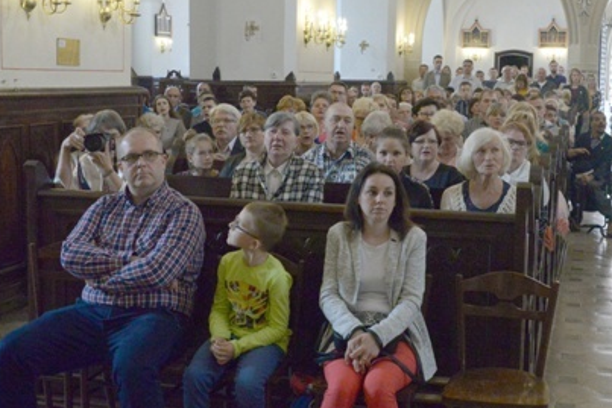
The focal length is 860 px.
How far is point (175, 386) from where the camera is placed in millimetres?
4051

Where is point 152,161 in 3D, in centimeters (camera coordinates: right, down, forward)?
(-67, -19, 381)

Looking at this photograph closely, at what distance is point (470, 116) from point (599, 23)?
934 cm

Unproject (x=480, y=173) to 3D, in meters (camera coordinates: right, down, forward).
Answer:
(0.96, -0.17, 4.68)

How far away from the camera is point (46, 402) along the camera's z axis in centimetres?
446

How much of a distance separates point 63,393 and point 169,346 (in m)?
1.08

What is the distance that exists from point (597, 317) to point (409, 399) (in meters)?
3.11

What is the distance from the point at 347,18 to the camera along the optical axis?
17.5 meters

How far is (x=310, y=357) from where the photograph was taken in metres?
4.03

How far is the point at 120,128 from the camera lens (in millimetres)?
5925

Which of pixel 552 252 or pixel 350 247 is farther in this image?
pixel 552 252

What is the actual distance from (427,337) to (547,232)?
6.05ft

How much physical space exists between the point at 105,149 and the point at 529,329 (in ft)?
9.25

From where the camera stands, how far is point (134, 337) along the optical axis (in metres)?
3.58

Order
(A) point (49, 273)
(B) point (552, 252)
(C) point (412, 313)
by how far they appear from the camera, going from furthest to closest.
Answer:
(B) point (552, 252)
(A) point (49, 273)
(C) point (412, 313)

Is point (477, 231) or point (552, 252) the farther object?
point (552, 252)

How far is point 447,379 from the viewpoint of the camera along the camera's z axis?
11.7 ft

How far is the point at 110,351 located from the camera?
3.67 metres

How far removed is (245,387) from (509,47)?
2446 cm

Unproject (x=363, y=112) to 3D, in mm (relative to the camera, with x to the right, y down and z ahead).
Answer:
(514, -812, 7614)

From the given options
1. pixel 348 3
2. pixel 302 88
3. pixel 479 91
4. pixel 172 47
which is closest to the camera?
pixel 479 91

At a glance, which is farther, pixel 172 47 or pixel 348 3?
pixel 172 47

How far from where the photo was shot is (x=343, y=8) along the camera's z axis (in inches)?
693
